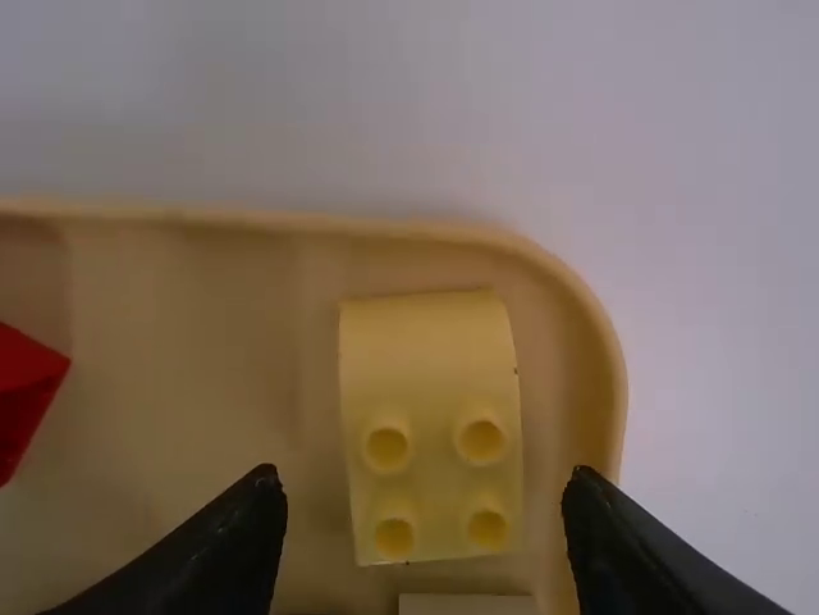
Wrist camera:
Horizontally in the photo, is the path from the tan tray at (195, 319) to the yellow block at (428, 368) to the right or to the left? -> right
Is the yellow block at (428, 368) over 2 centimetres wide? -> yes
